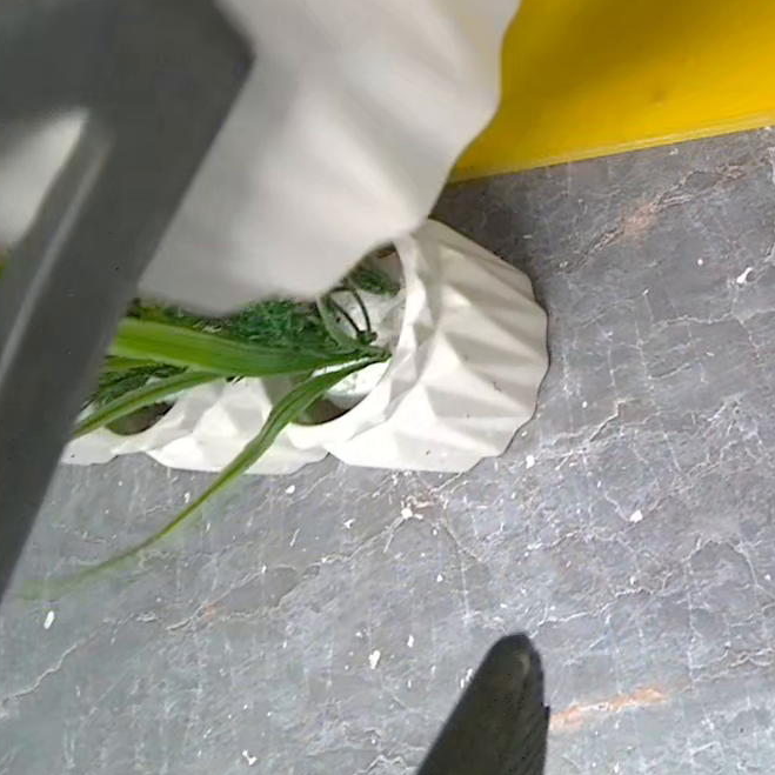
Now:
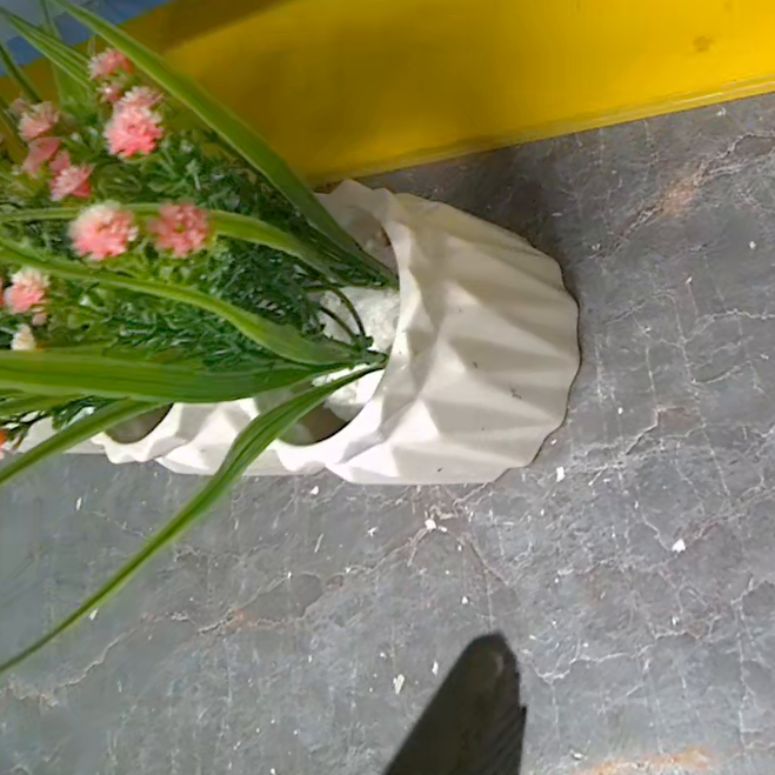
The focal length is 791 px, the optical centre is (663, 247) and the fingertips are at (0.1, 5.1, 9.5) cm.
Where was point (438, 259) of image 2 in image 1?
[437, 266]
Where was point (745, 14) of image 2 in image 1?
[696, 71]
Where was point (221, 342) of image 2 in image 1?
[265, 322]
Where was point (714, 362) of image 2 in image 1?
[667, 360]
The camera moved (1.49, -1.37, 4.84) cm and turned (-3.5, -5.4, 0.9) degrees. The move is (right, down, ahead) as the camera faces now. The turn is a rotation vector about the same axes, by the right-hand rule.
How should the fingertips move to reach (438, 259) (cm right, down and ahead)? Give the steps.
Match in image 1: (437, 266)
Lens distortion: small
Corrected for the turn = (437, 266) rotated by (3.5, 5.4, -0.9) degrees = (516, 221)
Shift in x = 516 - 438 = 78 px
Pixels from centre = 516 - 663 = -147 px
Depth = (focal length · move right - pixels from centre · move ahead) / shift = (791 · 1.49 - (-147) · 4.84) / 78 = (1178.59 - (-711.48)) / 78 = 1890.07 / 78 = 24.2 cm
Right of the camera = (x - centre x) · depth / focal length = (438 - 663) · 24.2 / 791 = -6.9 cm
Down from the camera = (y - centre y) · depth / focal length = (259 - 247) · 24.2 / 791 = 0.4 cm
Offset = (right, down, depth) - fingertips = (-6.9, 0.4, 24.2) - (0.1, 5.1, 9.5) = (-7.0, -4.7, 14.7) cm
Is that point where the fingertips would close? no
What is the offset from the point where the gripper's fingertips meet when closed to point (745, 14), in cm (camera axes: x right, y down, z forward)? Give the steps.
Match in image 1: (696, 71)
Lens distortion: small
Corrected for the turn = (696, 71) rotated by (3.5, 5.4, -0.9) degrees = (769, 17)
Shift in x = 769 - 745 = 24 px
Pixels from centre = 769 - 663 = 106 px
Depth = (focal length · move right - pixels from centre · move ahead) / shift = (791 · 1.49 - 106 · 4.84) / 24 = (1178.59 - 513.04) / 24 = 665.55 / 24 = 27.7 cm
Right of the camera ≈ 2.9 cm
Down from the camera ≈ -7.6 cm
Offset = (right, down, depth) - fingertips = (2.9, -7.6, 27.7) - (0.1, 5.1, 9.5) = (2.8, -12.7, 18.2) cm
Is that point where the fingertips would close? no
